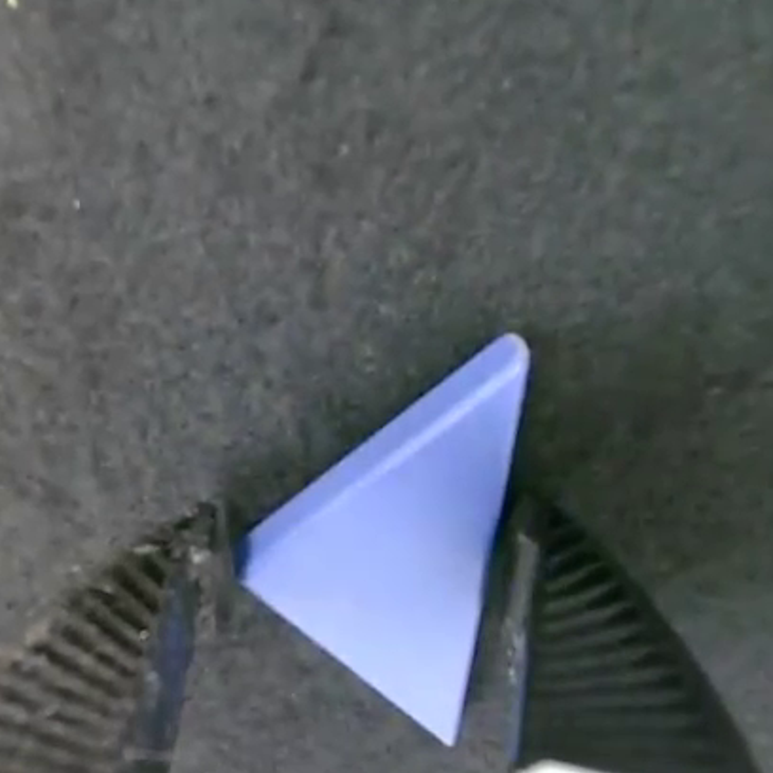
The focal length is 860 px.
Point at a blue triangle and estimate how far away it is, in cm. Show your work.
Location: (374, 559)
Edge pixels: (290, 502), (491, 541)
Apparent span = √((491 − 290)² + (541 − 502)²) = 205 px
Physical span ≈ 2.8 cm
Depth = focal length × physical span ÷ apparent span = 860 × 2.8 ÷ 205 = 11.7 cm
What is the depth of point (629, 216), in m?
0.10
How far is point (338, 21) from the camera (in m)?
0.09
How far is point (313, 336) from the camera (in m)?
0.11
